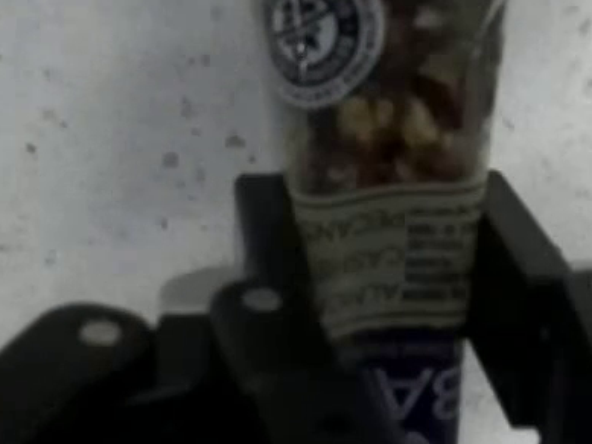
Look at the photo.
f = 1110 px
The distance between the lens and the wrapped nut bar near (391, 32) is 13cm.
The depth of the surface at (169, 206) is 21cm.
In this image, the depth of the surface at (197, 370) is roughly 12cm.
